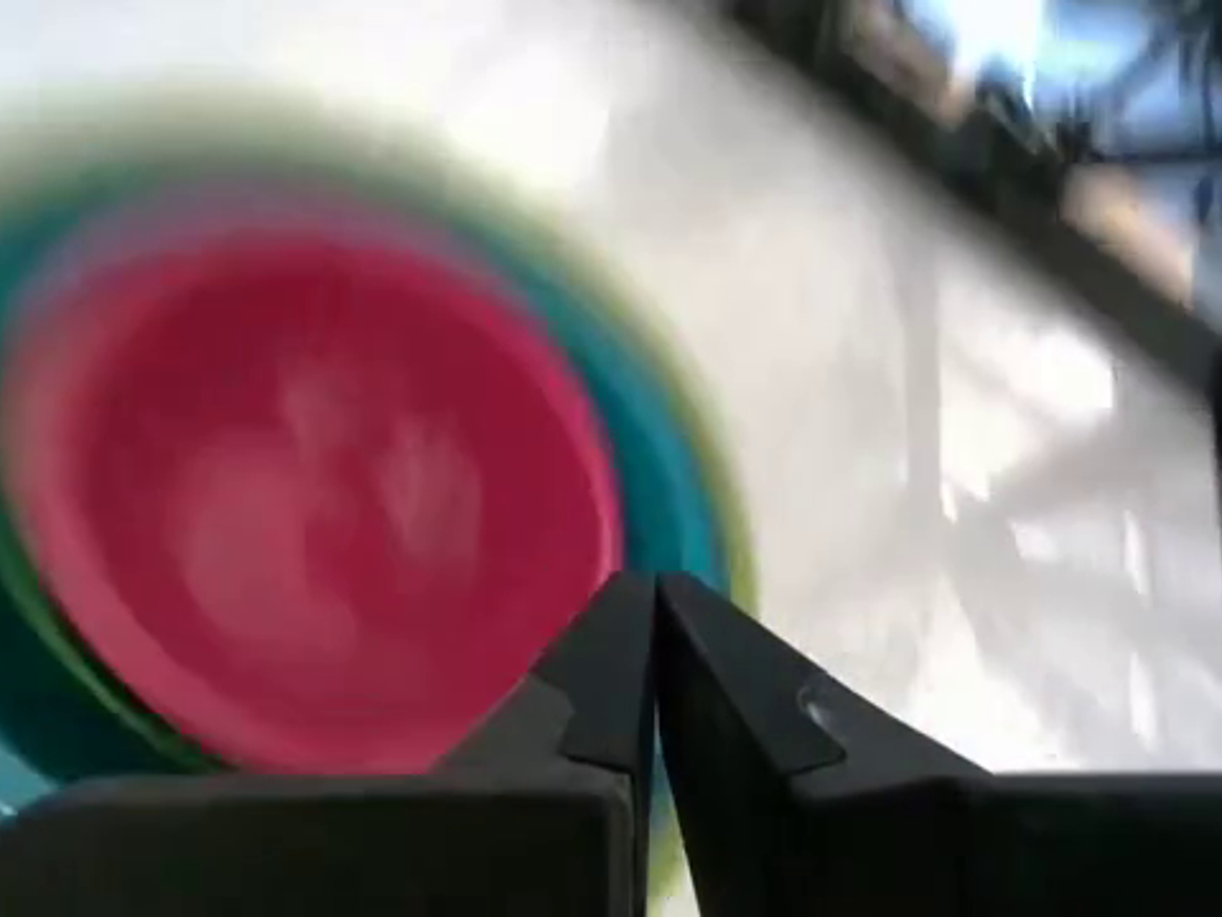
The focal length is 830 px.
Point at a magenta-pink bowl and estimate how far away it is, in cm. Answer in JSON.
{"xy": [301, 497], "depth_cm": 17.7}
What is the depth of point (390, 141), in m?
0.277
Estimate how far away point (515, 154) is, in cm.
29.9
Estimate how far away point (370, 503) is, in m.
0.182
